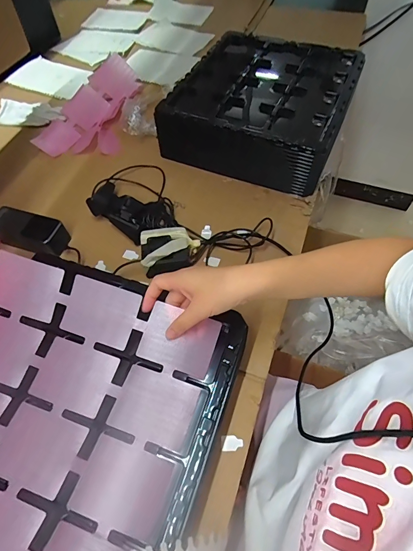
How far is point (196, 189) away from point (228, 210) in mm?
81

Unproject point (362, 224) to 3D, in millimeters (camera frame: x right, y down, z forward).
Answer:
(730, -239, 1566)

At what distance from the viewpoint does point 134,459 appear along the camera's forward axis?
1.184 feet

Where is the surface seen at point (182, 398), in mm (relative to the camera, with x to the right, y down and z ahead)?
(-29, 145, 393)

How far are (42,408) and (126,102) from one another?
0.652 metres

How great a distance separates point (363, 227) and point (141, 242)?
4.296 ft

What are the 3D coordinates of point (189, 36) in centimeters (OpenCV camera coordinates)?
(-5.1, -71.7, 100.3)

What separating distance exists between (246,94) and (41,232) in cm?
47.5

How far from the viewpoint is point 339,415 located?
1.213ft

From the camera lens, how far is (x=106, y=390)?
0.397 m

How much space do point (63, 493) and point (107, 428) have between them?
0.071 metres

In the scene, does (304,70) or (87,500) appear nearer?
(87,500)

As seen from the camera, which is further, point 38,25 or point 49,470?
point 38,25

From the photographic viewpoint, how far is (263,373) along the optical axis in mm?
488

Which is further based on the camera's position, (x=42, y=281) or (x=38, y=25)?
(x=38, y=25)

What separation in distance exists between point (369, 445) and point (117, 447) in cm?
25.4

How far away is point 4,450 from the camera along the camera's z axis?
14.44 inches

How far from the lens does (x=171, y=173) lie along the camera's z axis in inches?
27.63

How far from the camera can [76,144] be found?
74.6 cm

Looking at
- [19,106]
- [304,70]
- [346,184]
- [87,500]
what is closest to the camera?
[87,500]

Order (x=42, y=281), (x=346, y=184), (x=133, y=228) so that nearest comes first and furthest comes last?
1. (x=42, y=281)
2. (x=133, y=228)
3. (x=346, y=184)

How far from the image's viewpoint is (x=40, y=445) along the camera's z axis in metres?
0.368

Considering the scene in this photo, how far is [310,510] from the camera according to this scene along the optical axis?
1.003ft
